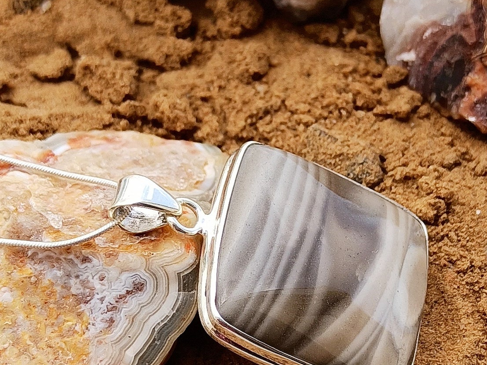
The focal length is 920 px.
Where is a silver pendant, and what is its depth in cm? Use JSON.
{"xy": [306, 271], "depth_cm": 11.3}
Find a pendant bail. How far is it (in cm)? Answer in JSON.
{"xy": [143, 204], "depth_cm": 11.3}
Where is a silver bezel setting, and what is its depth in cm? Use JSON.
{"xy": [253, 345], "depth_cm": 11.2}
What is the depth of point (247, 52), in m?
0.140
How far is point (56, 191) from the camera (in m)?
0.121
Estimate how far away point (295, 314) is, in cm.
11.2
